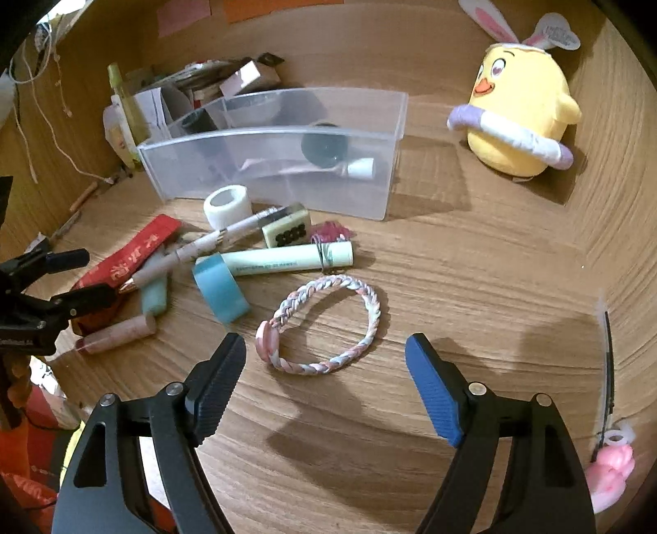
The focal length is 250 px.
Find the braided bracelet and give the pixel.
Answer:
(329, 325)

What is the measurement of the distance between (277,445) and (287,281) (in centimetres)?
9.8

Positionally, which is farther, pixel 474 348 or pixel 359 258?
pixel 359 258

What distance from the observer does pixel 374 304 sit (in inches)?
5.45

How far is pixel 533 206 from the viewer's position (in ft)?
0.649

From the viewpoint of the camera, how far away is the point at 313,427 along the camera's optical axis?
0.340ft

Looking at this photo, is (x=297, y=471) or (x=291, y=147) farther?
(x=291, y=147)

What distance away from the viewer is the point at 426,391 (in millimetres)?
84

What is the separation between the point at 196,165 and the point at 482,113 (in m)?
0.276

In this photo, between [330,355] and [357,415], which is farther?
[330,355]

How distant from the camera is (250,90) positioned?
0.306m

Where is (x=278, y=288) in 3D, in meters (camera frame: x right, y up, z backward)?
(-0.029, -0.010, -0.158)

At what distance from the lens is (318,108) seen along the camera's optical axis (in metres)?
0.265

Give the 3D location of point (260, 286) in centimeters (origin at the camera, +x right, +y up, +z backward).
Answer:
(-4.1, -0.9, -16.0)

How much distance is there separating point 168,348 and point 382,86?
1.377ft

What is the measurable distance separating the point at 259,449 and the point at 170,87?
42.5 cm

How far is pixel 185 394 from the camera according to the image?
6.5 cm

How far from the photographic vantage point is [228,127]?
0.311 metres
